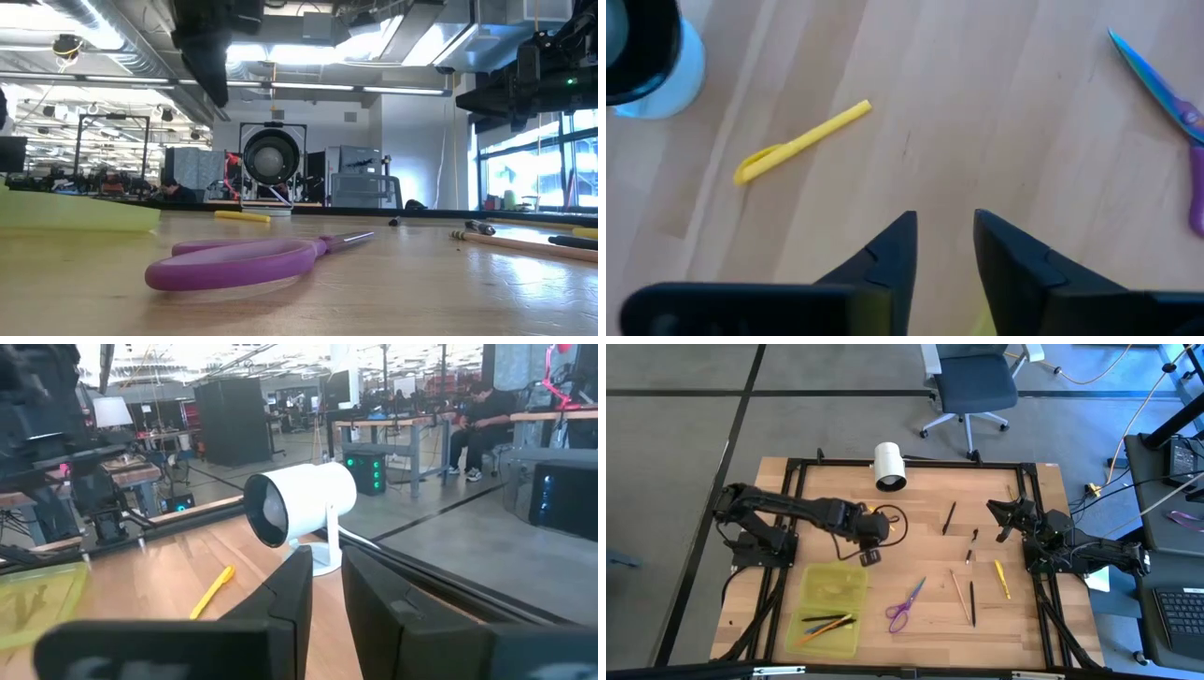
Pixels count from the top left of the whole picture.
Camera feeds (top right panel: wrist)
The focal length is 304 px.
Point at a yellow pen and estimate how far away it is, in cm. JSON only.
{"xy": [801, 141], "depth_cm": 26.2}
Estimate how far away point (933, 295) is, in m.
0.258
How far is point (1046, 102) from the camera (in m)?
0.249
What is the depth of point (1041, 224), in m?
0.249
